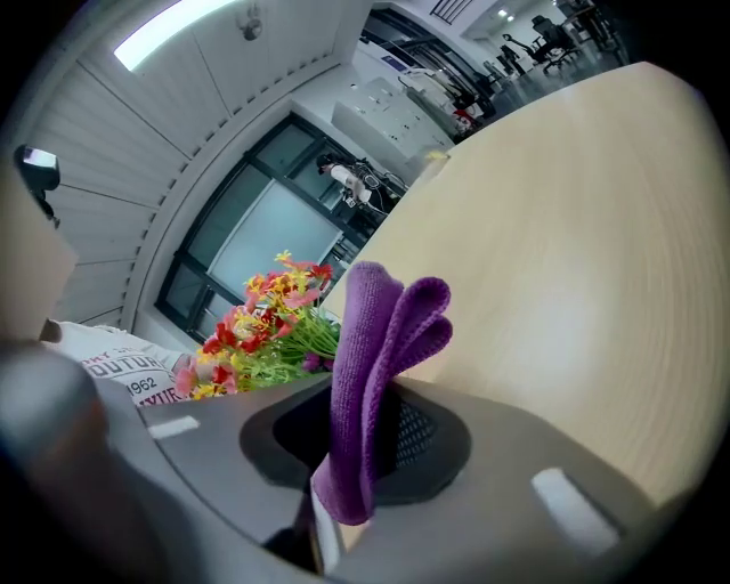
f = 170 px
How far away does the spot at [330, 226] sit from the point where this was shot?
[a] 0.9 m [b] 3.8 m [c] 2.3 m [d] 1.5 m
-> [c]
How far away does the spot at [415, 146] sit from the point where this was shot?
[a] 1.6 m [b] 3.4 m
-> [a]
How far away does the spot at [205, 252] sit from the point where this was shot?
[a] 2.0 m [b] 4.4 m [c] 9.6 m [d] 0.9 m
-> [a]
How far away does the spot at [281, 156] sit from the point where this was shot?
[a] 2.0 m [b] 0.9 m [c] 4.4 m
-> [a]
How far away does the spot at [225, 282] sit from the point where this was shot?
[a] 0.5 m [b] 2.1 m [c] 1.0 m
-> [b]
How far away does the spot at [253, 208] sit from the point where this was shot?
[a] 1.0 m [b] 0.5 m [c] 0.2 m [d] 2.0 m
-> [d]
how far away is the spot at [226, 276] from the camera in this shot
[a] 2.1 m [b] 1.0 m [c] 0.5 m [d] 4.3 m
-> [a]
